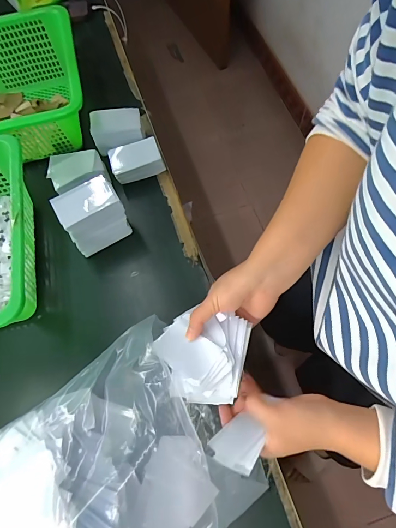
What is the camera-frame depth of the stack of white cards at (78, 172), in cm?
58.2
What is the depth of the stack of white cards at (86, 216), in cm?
51.6
